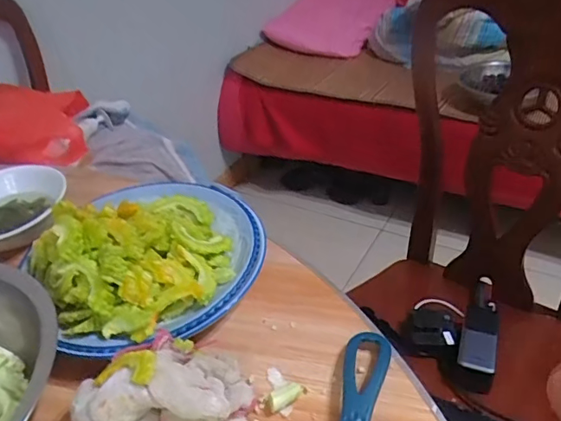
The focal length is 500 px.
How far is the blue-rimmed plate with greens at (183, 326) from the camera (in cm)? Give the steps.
Edges: (58, 350), (259, 218)
True size ≈ 24.3 cm
Size in pixels = √((259 − 58)² + (350 − 218)²) = 240 px
Distance from the camera = focal length × true size ÷ size in pixels = 500 × 24.3 ÷ 240 = 50.6 cm
